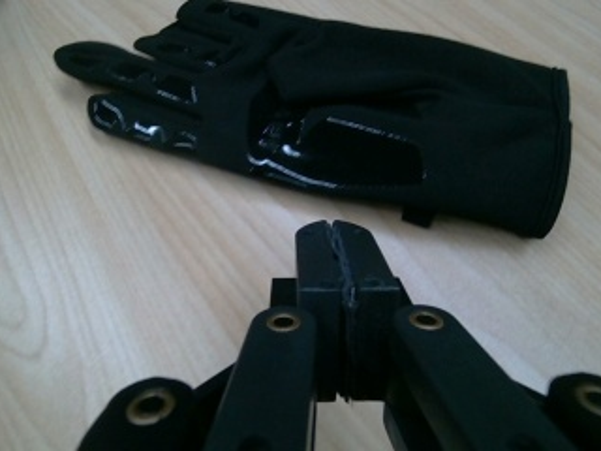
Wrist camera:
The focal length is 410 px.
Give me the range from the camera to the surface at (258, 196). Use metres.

Estimated at 0.161 metres.

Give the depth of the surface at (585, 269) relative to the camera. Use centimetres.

Close to 14.8 centimetres.

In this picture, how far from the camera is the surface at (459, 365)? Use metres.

Looks like 0.059 metres.

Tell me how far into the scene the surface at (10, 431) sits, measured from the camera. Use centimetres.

About 12.2 centimetres from the camera.

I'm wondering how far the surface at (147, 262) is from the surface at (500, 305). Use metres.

Best guess: 0.126 metres.

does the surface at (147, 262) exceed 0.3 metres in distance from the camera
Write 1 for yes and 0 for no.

0

